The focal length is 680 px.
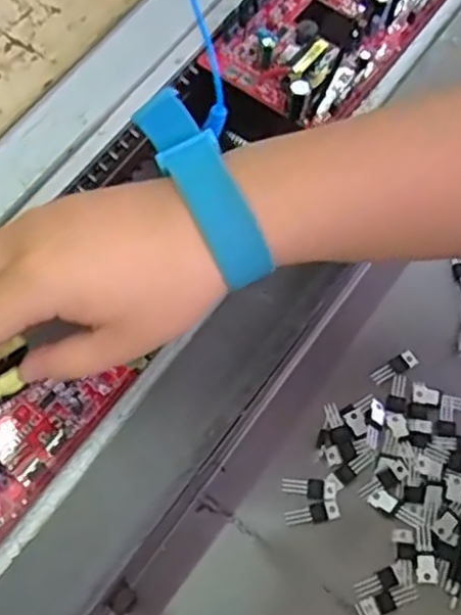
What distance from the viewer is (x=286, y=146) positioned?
0.891 ft

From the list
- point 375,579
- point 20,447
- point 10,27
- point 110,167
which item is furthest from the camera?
point 10,27

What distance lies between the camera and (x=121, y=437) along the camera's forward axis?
30.7cm

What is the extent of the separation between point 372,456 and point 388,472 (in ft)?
0.04

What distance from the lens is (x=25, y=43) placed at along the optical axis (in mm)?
421

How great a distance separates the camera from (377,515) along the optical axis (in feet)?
1.17

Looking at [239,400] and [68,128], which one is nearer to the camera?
[239,400]

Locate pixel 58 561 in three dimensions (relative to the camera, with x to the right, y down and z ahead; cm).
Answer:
(-7.5, 11.1, 28.3)

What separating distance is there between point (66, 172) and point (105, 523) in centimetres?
18.6

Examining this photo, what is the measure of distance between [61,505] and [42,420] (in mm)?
45

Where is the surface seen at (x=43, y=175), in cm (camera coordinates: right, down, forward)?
(-10.1, -7.0, 36.1)

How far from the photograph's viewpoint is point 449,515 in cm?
35.3

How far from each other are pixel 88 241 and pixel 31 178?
0.473 feet

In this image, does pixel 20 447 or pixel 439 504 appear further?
pixel 439 504

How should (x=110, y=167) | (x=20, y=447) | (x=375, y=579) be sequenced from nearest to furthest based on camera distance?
(x=20, y=447), (x=375, y=579), (x=110, y=167)

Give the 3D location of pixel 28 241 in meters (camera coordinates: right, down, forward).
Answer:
(-0.072, -0.023, 0.236)

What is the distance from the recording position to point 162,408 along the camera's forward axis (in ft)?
1.03

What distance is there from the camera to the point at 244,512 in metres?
0.35

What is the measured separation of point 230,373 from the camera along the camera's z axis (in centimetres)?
32.4

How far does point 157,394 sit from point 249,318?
2.34 inches

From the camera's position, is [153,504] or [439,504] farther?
[439,504]

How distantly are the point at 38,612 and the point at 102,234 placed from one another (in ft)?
0.54

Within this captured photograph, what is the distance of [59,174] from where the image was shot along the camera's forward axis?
362mm
